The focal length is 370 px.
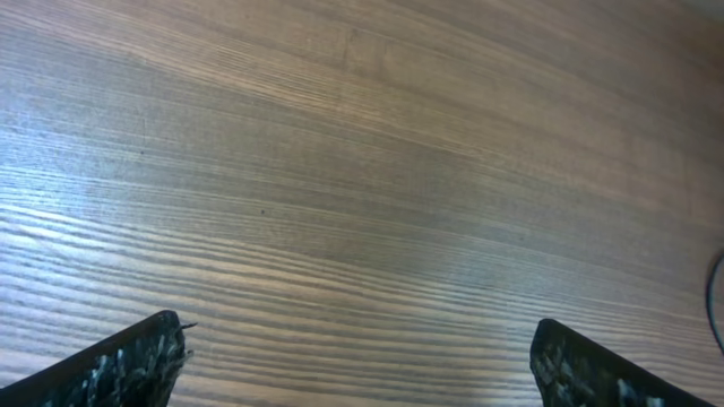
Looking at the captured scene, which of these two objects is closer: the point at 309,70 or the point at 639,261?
the point at 309,70

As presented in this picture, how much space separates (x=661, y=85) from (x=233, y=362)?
0.641 m

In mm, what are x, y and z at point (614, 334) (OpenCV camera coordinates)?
(255, 131, 369)

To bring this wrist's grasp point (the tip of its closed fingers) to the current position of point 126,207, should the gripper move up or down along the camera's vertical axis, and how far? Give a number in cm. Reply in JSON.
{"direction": "up", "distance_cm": 3.2}

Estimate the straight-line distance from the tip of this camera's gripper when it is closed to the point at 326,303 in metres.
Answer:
0.186

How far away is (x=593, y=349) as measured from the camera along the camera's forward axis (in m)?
0.074

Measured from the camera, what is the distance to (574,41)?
0.469 m

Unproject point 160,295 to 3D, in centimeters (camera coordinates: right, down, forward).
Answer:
(-13.3, 6.0, 23.9)

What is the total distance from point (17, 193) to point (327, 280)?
0.674 feet

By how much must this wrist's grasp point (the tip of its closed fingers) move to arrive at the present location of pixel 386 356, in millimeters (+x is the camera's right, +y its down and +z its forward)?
(19, 83, 186)

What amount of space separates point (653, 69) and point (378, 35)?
43.4cm

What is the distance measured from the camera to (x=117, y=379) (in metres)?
0.071

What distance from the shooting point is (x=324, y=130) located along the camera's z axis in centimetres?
31.0

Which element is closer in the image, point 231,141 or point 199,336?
point 199,336

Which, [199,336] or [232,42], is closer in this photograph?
[199,336]

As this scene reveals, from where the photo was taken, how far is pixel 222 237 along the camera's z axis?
10.26 inches

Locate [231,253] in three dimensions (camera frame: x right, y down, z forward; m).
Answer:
(-0.093, 0.035, 0.260)

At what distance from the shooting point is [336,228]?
29.2 cm

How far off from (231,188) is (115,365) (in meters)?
0.212

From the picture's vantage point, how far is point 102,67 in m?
0.261

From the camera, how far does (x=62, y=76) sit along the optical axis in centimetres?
25.1

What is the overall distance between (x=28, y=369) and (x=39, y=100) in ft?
0.555

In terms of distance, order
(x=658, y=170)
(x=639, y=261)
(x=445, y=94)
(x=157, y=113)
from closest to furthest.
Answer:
(x=157, y=113)
(x=445, y=94)
(x=639, y=261)
(x=658, y=170)

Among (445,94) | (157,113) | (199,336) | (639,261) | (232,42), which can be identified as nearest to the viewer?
(199,336)

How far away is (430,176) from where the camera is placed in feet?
1.104

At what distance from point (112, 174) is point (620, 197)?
1.647 ft

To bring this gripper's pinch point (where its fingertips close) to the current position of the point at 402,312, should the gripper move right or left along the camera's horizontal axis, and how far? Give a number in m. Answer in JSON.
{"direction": "right", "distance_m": 0.032}
